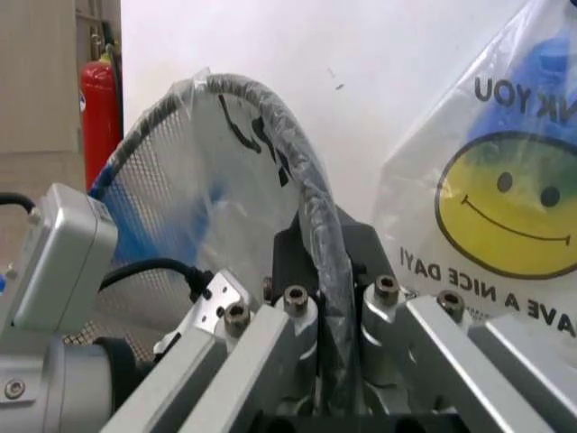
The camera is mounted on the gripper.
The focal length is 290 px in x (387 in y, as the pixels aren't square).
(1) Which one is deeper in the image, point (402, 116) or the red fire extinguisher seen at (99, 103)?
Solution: the red fire extinguisher seen at (99, 103)
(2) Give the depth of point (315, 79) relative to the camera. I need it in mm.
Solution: 427mm
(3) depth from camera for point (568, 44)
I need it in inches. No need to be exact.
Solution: 11in
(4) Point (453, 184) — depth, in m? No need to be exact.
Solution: 0.33m
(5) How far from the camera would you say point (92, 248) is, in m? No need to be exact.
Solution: 0.14m
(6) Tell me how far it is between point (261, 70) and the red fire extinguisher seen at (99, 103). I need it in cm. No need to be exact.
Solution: 51cm
